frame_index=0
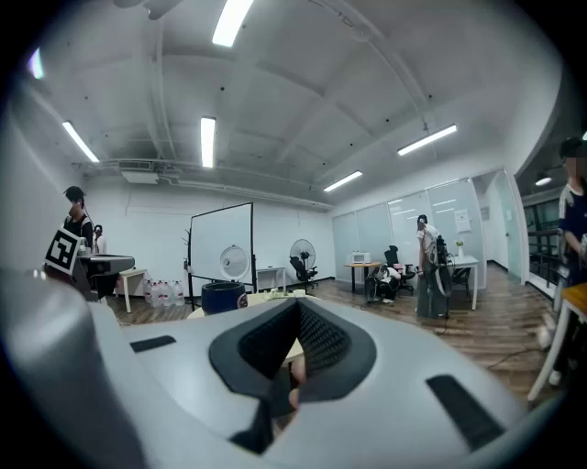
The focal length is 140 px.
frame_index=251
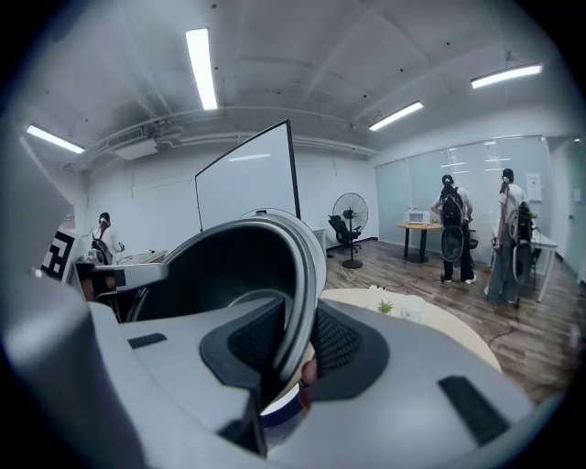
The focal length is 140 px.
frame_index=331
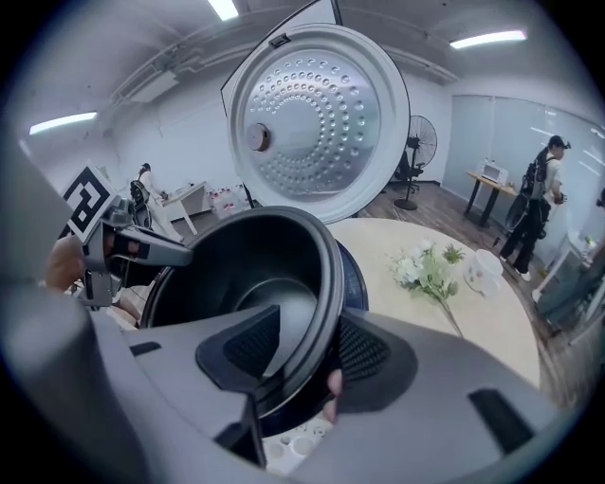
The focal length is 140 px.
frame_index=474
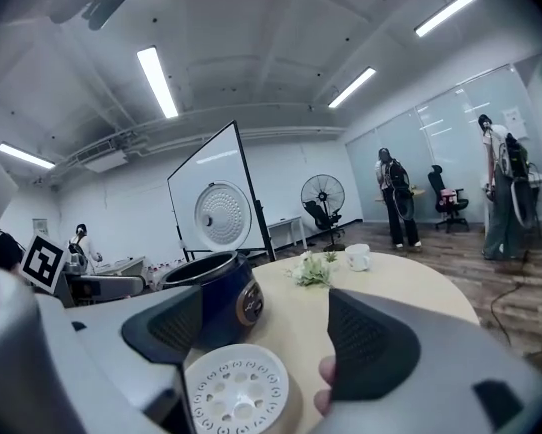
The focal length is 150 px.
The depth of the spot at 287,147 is 3.61 m.
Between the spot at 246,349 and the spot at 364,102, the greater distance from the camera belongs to the spot at 364,102.
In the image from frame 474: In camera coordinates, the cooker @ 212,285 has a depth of 0.29 m.
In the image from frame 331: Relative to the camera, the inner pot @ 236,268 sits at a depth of 0.19 m.
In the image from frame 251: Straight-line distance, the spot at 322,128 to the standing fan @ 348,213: 2.30 m.
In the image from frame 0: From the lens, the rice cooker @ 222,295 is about 0.67 m away.
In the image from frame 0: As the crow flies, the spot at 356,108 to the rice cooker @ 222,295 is 3.48 m.
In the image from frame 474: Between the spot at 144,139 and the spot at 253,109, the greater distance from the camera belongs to the spot at 253,109.
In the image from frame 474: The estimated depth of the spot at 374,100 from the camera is 2.61 m.
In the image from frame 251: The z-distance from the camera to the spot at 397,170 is 3.02 m.
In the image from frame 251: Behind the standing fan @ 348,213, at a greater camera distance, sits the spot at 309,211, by 0.80 m.
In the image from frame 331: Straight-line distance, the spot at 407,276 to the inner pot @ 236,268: 0.37 m.
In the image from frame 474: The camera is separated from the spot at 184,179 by 1.30 m.
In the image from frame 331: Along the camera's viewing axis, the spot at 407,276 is 0.29 m out.
